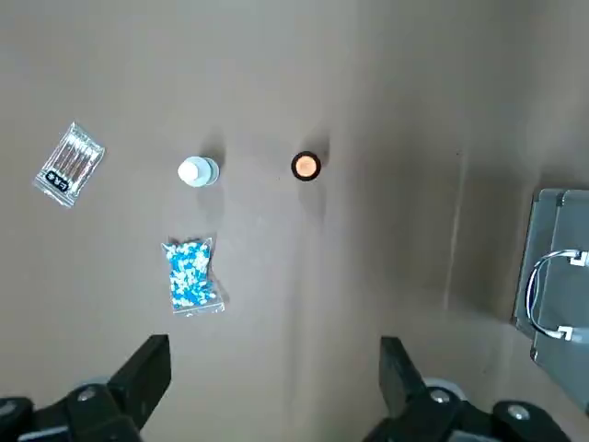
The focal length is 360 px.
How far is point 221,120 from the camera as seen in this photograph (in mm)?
592

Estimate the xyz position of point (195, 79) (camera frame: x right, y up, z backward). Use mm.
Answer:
(-165, 240, -582)

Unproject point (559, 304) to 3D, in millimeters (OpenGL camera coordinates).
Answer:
(341, -101, -459)

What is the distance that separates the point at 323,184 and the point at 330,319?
0.24 meters

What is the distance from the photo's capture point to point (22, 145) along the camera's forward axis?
60.4cm

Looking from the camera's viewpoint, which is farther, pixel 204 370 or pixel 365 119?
pixel 204 370

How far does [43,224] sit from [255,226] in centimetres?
37.6

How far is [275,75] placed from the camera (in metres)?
0.58

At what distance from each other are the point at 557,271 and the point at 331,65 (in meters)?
0.44

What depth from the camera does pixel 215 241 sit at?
24.57 inches

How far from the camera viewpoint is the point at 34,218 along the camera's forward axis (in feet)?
2.04

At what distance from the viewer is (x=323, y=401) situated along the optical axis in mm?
668

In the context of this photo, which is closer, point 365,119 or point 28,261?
point 365,119

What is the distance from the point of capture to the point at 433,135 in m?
0.59

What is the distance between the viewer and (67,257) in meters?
0.63

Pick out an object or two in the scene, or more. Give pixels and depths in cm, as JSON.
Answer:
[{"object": "blue-dotted pouch", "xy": [191, 273], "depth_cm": 62.1}]

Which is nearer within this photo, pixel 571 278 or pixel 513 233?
pixel 571 278

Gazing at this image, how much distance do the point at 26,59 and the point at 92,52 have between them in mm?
111
